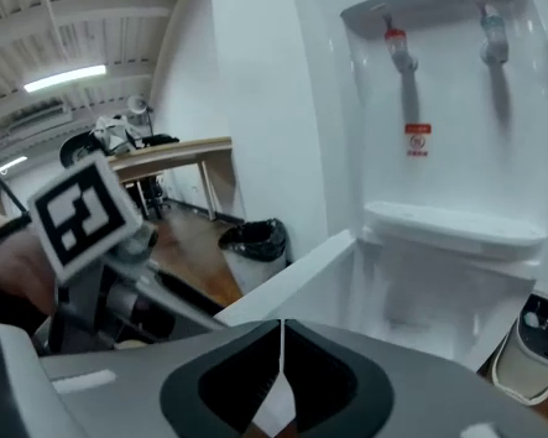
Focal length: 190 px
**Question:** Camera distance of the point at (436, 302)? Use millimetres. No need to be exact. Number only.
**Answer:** 193

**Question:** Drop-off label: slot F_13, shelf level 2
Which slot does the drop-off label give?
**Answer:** The label gives slot F_13.

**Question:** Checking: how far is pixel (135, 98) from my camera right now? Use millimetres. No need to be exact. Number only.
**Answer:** 1104

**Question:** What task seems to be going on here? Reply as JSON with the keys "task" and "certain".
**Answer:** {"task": "using or approaching a water dispenser with a gripper", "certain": false}

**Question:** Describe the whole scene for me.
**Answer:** The view is over a gripper with dark fingers, close to a white water dispenser with two taps, one with red on it, and a red sticker below them. On the left is a hand near a device carrying a black and white square marker. Behind are a wooden-topped table, a bin with a black liner, a brown floor and a ceiling with bright strip lights.

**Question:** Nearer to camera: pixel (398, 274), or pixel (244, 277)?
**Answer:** pixel (398, 274)

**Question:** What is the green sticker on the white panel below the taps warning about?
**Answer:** The sticker below the taps is red, not green, and its small print is too blurry to read.

